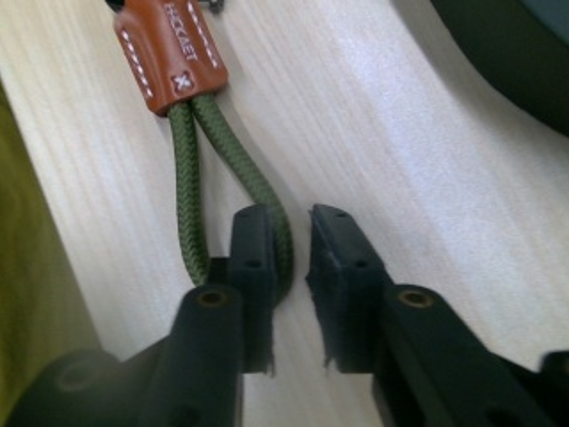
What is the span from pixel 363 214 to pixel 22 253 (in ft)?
0.525

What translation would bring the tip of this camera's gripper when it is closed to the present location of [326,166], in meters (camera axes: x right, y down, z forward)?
(0.012, -0.020, 0.001)

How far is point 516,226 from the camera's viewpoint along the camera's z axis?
108 millimetres

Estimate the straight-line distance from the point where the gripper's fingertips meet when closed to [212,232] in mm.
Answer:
23

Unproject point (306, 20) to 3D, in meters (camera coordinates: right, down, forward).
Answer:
(0.006, -0.057, 0.114)

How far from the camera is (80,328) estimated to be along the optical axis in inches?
7.19

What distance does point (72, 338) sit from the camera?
0.593 ft

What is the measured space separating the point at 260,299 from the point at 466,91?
8.3 centimetres

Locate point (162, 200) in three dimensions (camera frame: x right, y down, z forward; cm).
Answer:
(-3.8, -0.4, 11.8)

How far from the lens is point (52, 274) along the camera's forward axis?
179 mm

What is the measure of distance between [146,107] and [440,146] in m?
0.089

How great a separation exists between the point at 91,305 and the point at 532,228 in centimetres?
13.0

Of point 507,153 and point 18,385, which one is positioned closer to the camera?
point 507,153

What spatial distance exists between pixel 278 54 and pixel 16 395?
0.611 ft

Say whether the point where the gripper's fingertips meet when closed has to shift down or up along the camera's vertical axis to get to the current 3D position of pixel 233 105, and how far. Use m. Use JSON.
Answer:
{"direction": "up", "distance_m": 0.039}

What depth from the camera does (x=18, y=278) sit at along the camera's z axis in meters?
0.171

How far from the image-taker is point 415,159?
0.365 feet

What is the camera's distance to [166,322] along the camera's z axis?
11.5 centimetres

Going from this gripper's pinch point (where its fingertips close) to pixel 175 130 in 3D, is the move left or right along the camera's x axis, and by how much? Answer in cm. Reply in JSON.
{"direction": "left", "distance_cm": 3.3}

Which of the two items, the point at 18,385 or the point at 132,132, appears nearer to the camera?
the point at 132,132

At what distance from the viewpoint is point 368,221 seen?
4.47 inches

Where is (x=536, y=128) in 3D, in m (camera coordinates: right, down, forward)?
(0.067, -0.023, 0.108)

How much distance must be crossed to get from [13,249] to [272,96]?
14.6 cm

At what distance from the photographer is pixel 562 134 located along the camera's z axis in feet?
0.350

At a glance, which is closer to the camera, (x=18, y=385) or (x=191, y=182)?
(x=191, y=182)
